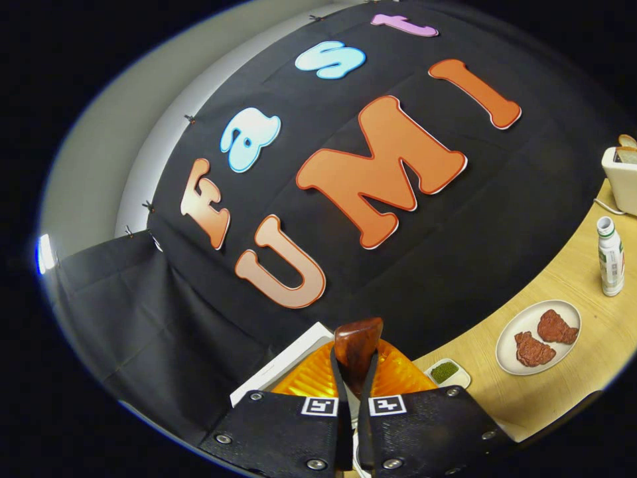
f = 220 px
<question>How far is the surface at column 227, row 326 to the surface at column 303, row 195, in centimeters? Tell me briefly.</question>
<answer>Somewhere around 73.6 centimeters.</answer>
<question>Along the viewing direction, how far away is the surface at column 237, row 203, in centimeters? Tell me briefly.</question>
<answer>Depth: 68.9 centimeters.</answer>
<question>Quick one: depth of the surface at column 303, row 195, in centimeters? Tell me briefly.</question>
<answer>About 59.5 centimeters.</answer>
